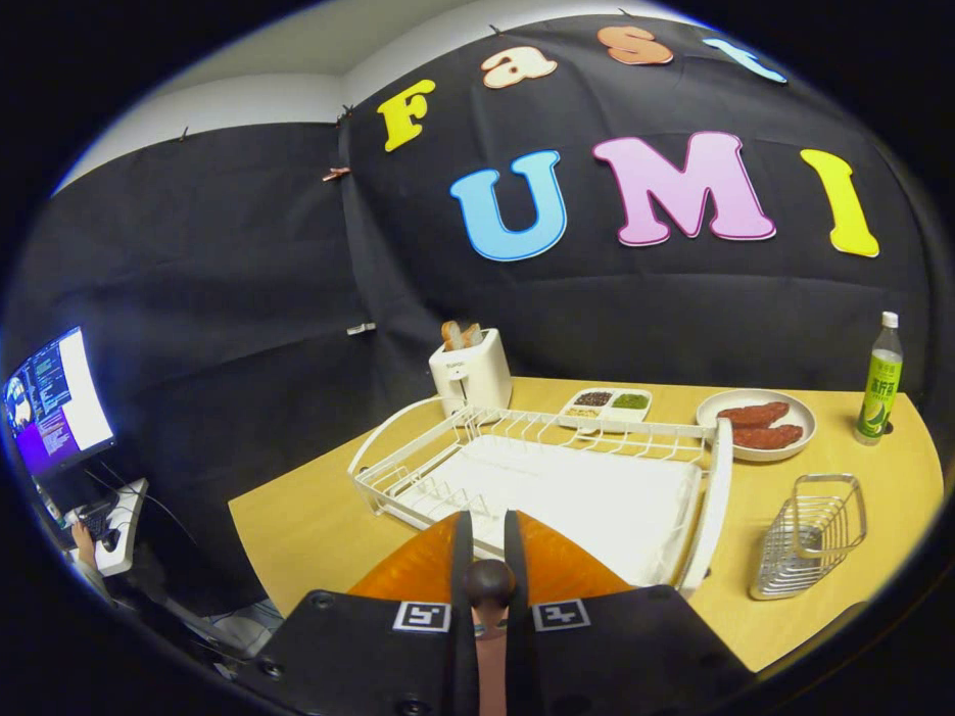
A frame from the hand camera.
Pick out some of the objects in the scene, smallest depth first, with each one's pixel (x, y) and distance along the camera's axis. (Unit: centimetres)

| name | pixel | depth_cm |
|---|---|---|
| white dish rack | [648, 500] | 33.3 |
| brown sausage | [762, 416] | 40.4 |
| pink letter M | [714, 168] | 43.6 |
| white plate | [749, 397] | 46.4 |
| white toaster | [479, 375] | 61.4 |
| blue letter U | [486, 232] | 79.4 |

